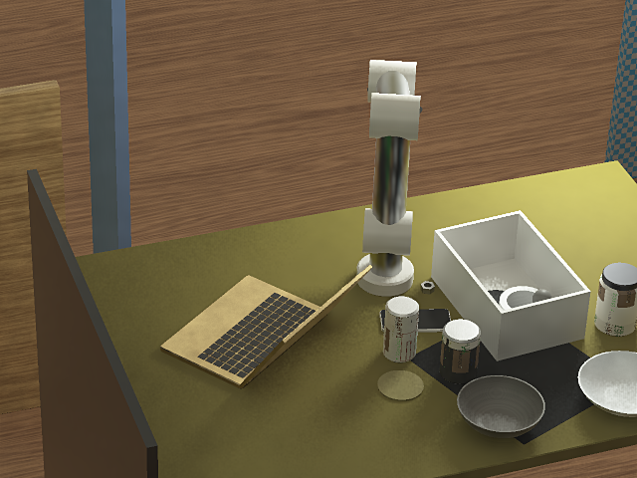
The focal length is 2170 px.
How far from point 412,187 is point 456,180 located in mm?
140

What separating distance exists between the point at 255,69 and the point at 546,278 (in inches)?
105.81

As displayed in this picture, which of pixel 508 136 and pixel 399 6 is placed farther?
pixel 399 6

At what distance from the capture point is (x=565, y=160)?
6626mm

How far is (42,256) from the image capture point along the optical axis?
4421 millimetres

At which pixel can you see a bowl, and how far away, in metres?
[501, 405], 4.208 metres

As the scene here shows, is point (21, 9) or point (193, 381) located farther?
point (21, 9)

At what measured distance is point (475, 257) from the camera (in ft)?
14.96

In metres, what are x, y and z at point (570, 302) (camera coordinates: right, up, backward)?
(0.502, -0.126, -4.320)

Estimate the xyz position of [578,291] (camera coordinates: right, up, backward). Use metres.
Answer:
(0.522, -0.105, -4.358)

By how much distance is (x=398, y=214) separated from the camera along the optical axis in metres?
4.42

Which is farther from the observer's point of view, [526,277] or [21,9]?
[21,9]

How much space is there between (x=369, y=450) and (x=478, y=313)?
0.43 m

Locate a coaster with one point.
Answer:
(400, 385)

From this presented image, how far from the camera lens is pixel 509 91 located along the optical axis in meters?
6.94

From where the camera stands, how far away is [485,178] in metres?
6.53

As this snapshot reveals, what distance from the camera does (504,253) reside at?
4587 mm

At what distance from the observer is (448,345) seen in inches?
166.05

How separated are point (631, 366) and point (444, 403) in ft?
1.28
